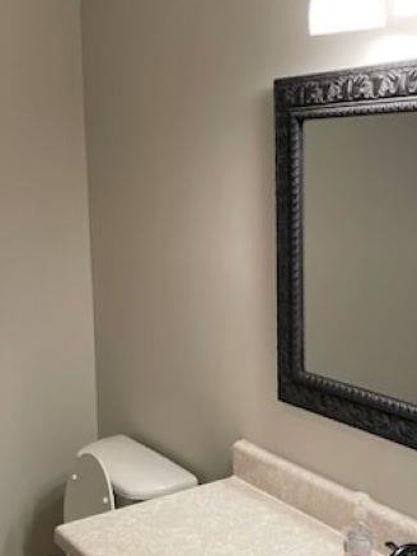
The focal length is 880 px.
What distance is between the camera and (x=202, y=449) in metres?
2.51

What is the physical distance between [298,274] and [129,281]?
896 millimetres

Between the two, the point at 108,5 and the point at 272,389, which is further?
the point at 108,5

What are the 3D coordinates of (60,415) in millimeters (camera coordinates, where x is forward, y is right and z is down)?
(3041, -514, 478)

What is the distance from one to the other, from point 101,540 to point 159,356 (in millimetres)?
824

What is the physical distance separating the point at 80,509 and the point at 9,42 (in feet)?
4.83

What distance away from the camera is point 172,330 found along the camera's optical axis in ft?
8.52

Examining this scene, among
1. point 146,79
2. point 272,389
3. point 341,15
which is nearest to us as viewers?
point 341,15

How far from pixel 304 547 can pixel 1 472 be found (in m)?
1.39

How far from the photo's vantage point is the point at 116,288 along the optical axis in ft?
9.51

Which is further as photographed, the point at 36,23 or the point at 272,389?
the point at 36,23

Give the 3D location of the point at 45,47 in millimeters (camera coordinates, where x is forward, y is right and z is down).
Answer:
(2888, -529, -745)

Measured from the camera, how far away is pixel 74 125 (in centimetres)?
297

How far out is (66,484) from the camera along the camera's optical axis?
293 centimetres

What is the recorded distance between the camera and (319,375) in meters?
2.03

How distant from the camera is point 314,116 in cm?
194

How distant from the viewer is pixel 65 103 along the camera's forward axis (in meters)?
2.94

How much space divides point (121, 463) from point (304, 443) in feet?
2.22

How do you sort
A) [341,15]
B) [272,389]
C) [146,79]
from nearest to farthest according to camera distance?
[341,15] → [272,389] → [146,79]

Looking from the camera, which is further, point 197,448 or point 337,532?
point 197,448

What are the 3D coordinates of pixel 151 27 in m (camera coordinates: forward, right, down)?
(2.55, -0.16, -0.72)

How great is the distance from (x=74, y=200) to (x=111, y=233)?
204 millimetres

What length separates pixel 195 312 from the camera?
2480mm
